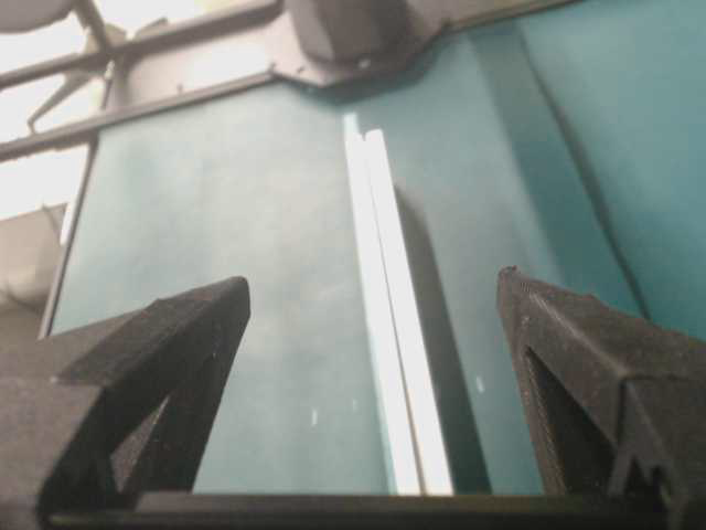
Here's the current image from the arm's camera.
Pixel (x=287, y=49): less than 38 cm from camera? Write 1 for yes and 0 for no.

0

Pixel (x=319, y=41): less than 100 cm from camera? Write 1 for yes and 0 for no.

1

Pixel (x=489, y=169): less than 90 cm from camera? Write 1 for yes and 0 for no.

1

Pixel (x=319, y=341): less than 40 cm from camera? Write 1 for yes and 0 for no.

0

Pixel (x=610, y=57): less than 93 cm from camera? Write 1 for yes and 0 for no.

1

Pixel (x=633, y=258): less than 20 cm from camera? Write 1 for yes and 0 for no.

0

